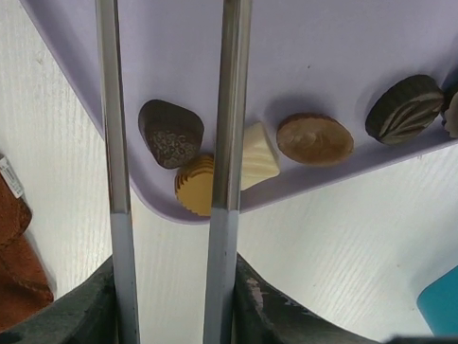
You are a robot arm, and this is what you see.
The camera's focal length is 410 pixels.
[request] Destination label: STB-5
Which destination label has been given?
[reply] STB-5
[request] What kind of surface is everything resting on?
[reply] A pale, whitish tabletop
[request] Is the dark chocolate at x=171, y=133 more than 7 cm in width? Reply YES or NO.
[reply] NO
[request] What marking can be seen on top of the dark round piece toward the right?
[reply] It has curved grooves fanning across its top.
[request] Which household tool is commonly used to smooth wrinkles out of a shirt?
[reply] An iron
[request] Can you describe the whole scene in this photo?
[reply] Two long gripper fingers reach over a shallow lilac tray holding several pieces that look like chocolates, in dark brown, lighter brown, tan and cream. The tray sits on a pale surface. A reddish-brown item is partly visible at the left edge and a teal object at the lower right.
